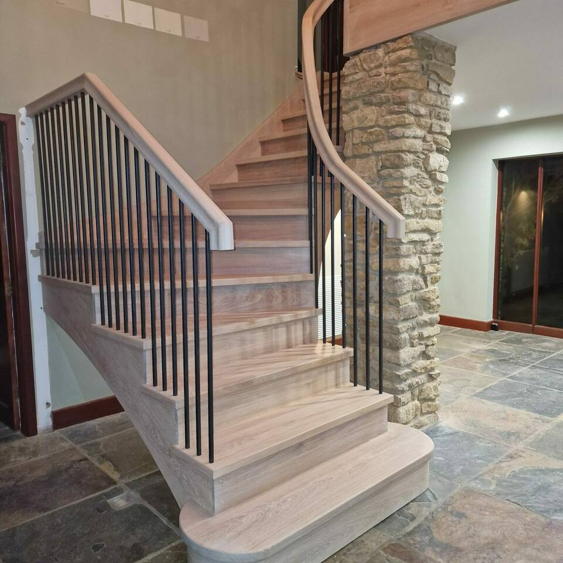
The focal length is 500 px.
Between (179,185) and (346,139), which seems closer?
(179,185)

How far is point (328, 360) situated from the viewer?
2443mm

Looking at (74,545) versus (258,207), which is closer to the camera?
(74,545)

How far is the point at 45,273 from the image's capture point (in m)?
3.00

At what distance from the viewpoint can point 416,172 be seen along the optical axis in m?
2.88

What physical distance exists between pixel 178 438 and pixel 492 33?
2.65 meters

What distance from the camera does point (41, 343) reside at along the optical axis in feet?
10.2

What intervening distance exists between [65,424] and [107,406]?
0.28 meters

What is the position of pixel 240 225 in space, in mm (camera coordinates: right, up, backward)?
(-257, 348, -3109)

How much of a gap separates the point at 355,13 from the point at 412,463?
253cm

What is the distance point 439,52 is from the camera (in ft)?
9.51

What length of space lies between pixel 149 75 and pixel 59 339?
1.86 meters

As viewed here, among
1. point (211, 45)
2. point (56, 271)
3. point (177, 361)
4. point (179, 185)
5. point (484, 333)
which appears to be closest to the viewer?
point (179, 185)

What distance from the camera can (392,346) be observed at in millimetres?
2938

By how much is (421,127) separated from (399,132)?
0.18 metres

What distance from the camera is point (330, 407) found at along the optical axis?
2.27 meters

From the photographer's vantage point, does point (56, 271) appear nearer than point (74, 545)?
No

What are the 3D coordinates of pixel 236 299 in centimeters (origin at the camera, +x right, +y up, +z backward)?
(-24, -10, -263)

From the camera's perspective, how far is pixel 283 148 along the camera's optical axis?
12.3 ft

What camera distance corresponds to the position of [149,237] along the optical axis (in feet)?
6.59

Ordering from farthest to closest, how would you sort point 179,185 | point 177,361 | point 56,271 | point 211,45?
point 211,45
point 56,271
point 177,361
point 179,185

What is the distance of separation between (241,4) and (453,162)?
312 cm

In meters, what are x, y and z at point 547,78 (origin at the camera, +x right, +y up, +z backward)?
(1.93, 1.48, -3.64)
